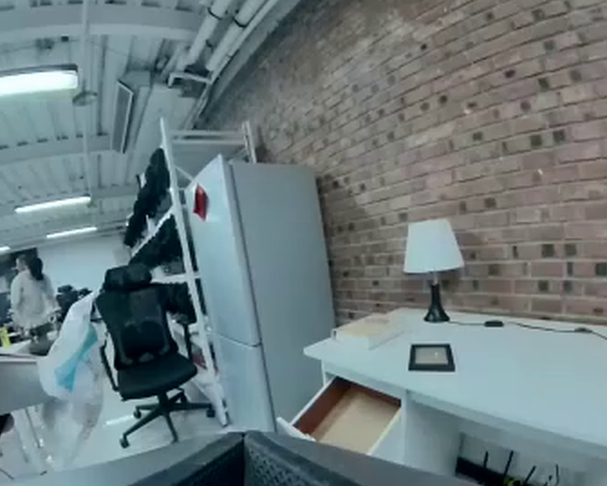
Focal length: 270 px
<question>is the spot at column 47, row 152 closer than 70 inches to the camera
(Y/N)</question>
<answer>N</answer>
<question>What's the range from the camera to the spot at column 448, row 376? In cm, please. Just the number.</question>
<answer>57.0</answer>
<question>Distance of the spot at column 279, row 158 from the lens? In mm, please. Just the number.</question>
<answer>1791</answer>
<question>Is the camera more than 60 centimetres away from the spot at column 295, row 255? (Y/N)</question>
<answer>Y</answer>
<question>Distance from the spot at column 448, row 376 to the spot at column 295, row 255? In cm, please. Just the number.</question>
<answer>88.8</answer>
